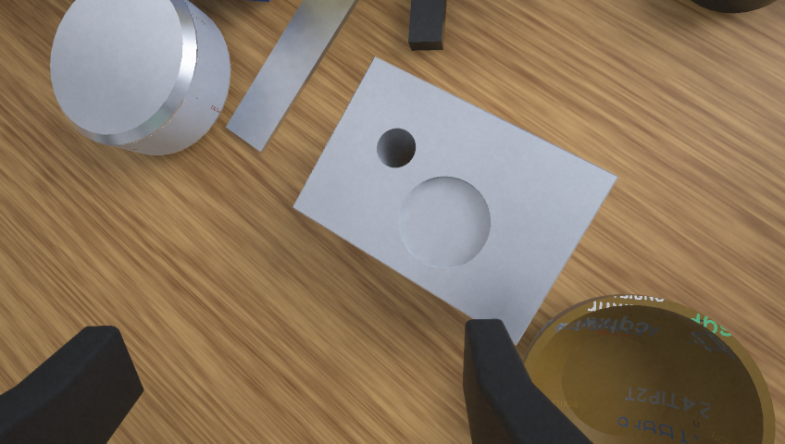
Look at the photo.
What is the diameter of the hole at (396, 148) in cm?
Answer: 1.4 cm
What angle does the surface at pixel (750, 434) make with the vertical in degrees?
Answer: 5 degrees
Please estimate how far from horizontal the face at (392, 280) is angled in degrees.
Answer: 0 degrees
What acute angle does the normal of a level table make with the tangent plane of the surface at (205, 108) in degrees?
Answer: 0 degrees
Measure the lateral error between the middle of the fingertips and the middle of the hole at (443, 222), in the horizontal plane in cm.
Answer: 4.8 cm
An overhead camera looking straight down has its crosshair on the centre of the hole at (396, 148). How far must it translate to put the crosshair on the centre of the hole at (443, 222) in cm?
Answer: 3.1 cm
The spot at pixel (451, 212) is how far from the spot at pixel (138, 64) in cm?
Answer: 16.5 cm
